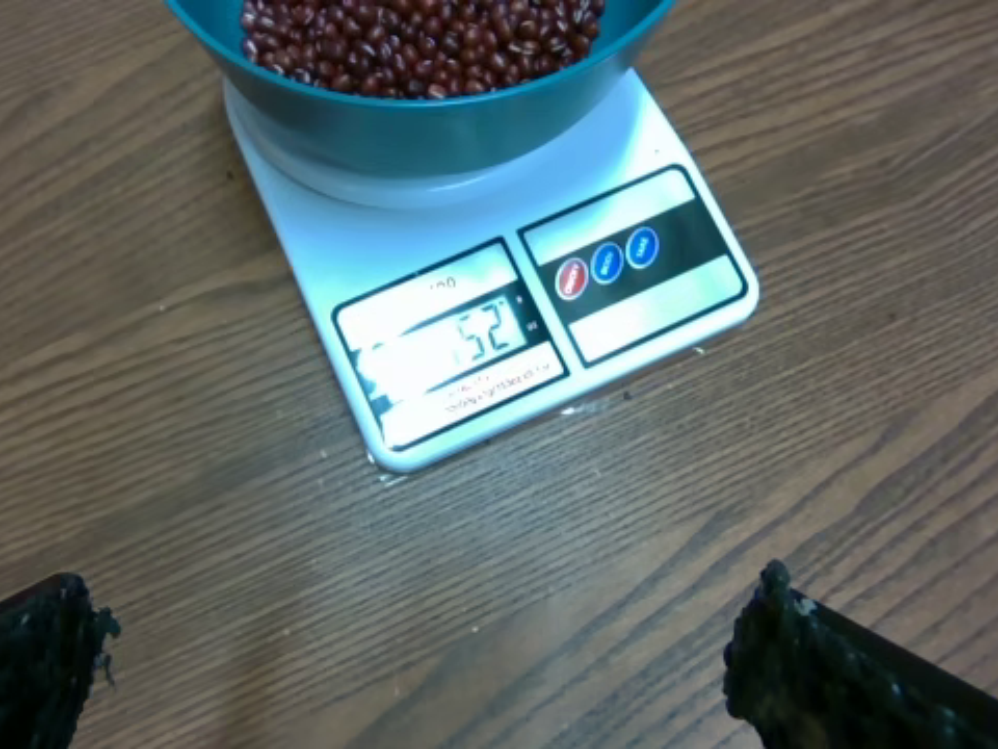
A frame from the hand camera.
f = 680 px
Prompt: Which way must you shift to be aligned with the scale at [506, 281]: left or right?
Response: Right, I think.

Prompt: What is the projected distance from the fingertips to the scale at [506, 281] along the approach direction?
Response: About 16.0 cm, forward only.

